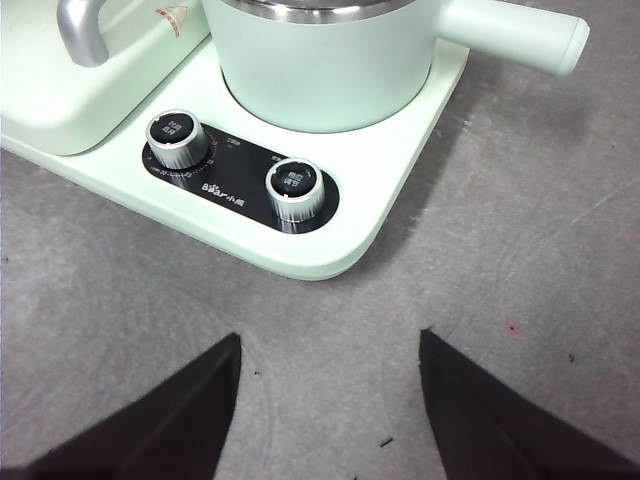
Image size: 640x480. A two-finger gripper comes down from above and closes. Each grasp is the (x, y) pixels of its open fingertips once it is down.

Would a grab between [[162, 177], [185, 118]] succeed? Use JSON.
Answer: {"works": true}

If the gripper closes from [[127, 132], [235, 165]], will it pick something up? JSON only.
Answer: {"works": true}

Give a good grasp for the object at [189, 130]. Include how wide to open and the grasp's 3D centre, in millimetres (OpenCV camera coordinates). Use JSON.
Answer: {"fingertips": [[138, 163], [223, 132]], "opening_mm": 56, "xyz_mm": [-94, -58, 290]}

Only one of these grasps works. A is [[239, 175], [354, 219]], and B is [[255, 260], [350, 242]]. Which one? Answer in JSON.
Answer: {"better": "A", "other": "misses"}

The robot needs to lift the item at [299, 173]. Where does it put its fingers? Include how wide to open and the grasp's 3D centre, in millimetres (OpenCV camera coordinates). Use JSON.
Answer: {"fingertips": [[251, 201], [340, 190]], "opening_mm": 54, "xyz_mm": [-19, -26, 271]}

